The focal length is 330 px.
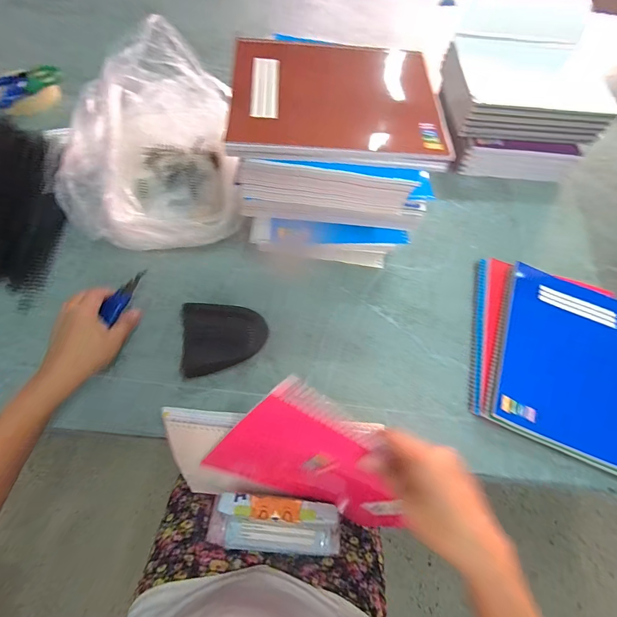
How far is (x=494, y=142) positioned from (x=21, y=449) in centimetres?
79.4

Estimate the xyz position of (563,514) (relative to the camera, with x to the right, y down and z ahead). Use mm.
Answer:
(863, 697, 1120)

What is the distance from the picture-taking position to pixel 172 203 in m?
0.553

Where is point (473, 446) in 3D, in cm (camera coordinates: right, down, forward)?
(20.9, 17.6, 42.0)

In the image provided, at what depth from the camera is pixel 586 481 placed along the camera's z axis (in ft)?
1.337

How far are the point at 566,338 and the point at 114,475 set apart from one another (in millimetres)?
1389

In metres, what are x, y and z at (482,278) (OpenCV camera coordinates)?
(0.270, -0.046, 0.513)

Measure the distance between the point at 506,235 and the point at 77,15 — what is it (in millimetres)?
1252

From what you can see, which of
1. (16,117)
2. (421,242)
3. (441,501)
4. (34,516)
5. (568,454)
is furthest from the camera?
(34,516)

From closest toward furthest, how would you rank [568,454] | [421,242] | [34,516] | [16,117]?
[568,454]
[421,242]
[16,117]
[34,516]

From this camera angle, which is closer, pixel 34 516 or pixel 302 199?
pixel 302 199

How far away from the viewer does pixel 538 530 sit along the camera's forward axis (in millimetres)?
1121

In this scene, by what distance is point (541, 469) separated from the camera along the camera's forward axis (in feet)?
1.347

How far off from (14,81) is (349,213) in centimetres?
70.4

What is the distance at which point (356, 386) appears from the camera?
43.9 centimetres

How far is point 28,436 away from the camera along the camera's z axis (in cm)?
33.6

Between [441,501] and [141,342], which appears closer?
[441,501]

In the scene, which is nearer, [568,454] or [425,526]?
[425,526]

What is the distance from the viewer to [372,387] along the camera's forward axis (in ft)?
1.446

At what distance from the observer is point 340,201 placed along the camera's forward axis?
1.461 ft

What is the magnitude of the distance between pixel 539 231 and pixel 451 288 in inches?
8.49

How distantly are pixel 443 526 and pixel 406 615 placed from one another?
1.148 m

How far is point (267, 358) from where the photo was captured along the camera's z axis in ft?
1.458
